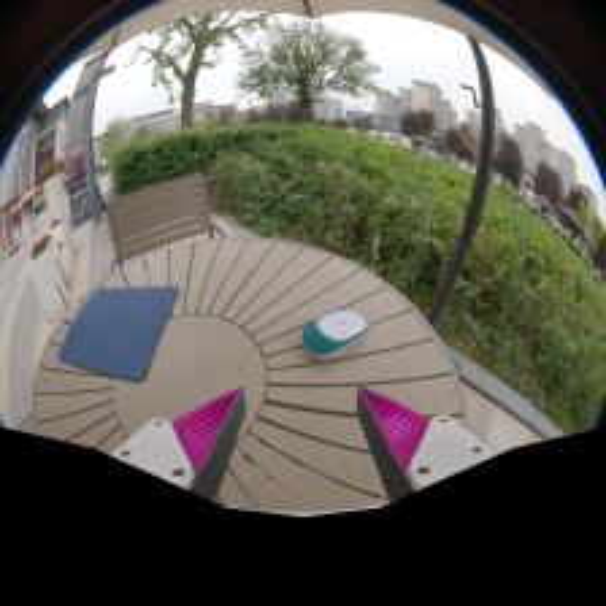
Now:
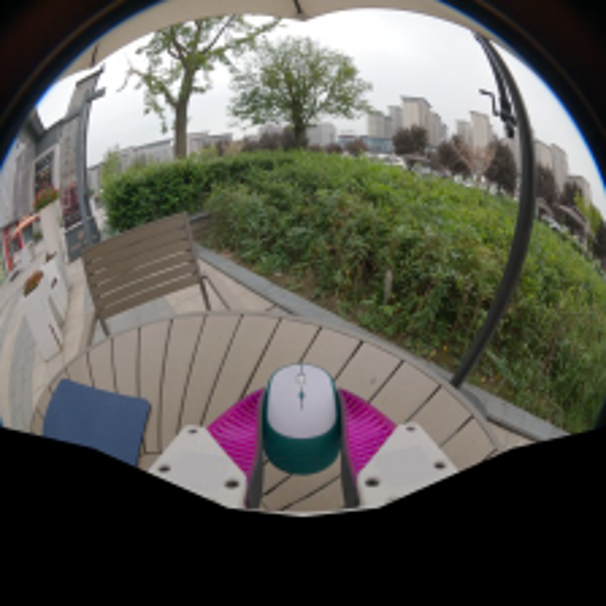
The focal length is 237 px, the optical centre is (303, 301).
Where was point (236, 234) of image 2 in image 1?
[239, 198]
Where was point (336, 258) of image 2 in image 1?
[330, 222]
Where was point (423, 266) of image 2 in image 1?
[407, 233]
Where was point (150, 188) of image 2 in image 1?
[157, 154]
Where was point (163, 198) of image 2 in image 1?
[170, 164]
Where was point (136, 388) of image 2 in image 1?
[167, 283]
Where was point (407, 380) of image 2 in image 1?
[360, 281]
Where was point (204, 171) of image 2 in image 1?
[209, 140]
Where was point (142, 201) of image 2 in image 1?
[149, 167]
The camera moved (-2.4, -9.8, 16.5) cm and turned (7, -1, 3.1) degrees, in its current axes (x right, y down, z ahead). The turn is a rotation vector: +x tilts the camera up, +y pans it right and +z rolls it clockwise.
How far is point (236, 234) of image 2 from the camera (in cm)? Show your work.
Match in image 1: (239, 198)
Lens distortion: too large to triangulate
Depth ≈ 219.5 cm
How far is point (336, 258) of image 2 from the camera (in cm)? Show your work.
Match in image 1: (330, 222)
Lens distortion: small
With the camera's turn undone = (330, 222) rotated by (-7, 1, -3.1) degrees = (330, 252)
Shift in x = 330 - 336 = -6 px, too small to triangulate
Depth ≈ 166.1 cm
